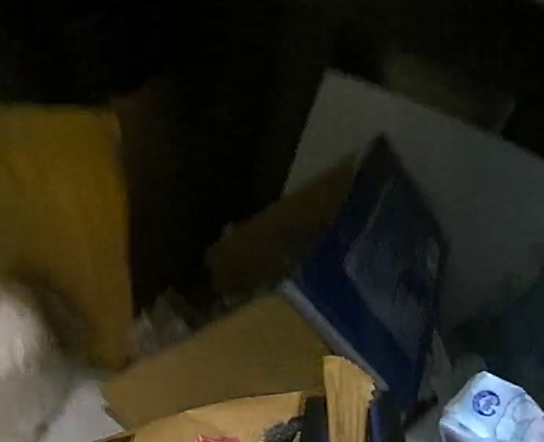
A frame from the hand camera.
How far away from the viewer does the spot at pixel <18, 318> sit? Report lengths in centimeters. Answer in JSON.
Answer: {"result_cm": 54.8}
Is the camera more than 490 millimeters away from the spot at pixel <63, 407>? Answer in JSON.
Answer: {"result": true}
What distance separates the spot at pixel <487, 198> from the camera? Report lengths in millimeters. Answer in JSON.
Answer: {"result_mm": 585}
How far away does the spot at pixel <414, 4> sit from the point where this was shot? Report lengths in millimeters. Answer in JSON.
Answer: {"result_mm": 170}
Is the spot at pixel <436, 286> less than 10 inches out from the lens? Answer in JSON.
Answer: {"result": false}
